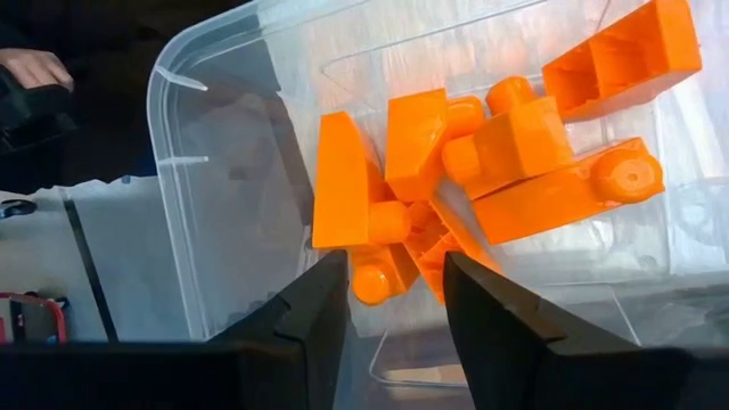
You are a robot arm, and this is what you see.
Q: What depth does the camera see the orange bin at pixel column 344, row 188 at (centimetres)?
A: 22.2 cm
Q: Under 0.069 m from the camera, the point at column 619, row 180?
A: no
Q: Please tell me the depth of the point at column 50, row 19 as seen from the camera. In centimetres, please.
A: 65.3 cm
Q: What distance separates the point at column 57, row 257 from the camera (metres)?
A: 1.672 m
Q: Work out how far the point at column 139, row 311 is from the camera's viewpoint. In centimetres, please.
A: 154.0 cm
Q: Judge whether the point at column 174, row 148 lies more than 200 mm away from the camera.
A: no
